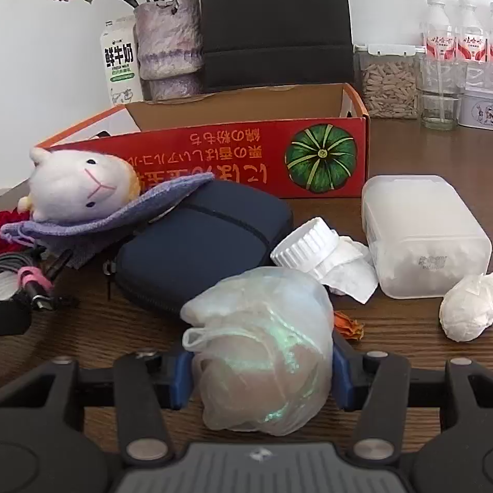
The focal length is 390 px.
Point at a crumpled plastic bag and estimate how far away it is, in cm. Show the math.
Pixel: (262, 348)
Endpoints: (189, 351), (332, 351)
Span in the image = 332 - 189 = 143 px
Physical span ≈ 4.4 cm
Distance = focal length · physical span / span in the image = 390 · 4.4 / 143 = 12.0 cm
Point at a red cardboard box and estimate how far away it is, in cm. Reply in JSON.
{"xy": [241, 155], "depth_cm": 31.9}
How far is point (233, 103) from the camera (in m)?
0.458
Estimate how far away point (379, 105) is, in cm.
59.3
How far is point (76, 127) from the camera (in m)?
0.402
